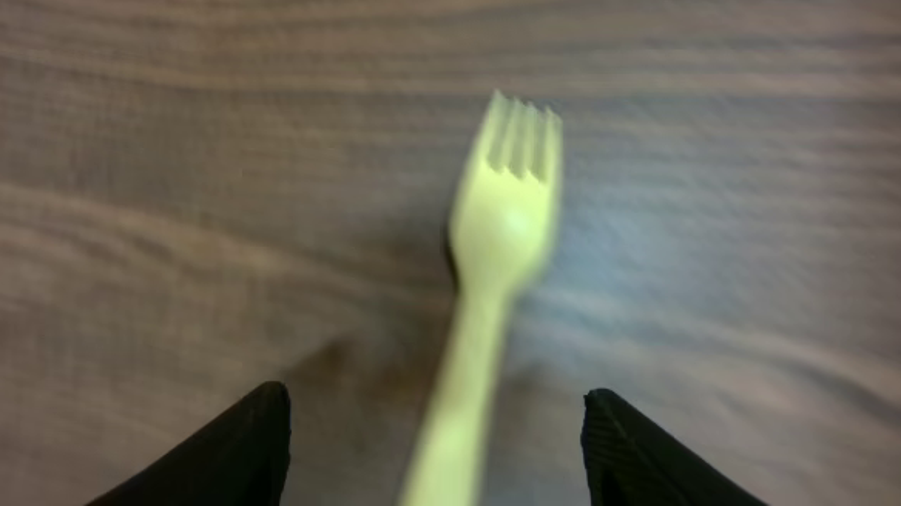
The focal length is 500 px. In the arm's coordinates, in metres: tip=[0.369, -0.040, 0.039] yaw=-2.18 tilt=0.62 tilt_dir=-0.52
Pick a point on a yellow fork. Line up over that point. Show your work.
Yellow fork: pixel (503, 222)
Going straight down, the gripper lands at: (447, 377)
Gap right in the image ≈ 0.015 m
Gap up in the image ≈ 0.043 m
Image right, in the arm's axes = (cos(yaw), sin(yaw)) = (cos(-2.18), sin(-2.18)) = (-0.572, -0.820)
Image up, in the arm's axes = (-sin(yaw), cos(yaw)) = (0.820, -0.572)
Move = gap right × image right + gap up × image up = 0.015 × (-0.572, -0.820) + 0.043 × (0.820, -0.572) = (0.027, -0.037) m
Goal = tip + move = (0.369, -0.040) + (0.027, -0.037) = (0.396, -0.077) m
Length of the move = √(0.027² + (-0.037)²) = 0.046 m
Lined up to begin with (within 0.02 m)? 0.046 ≥ 0.02, so no
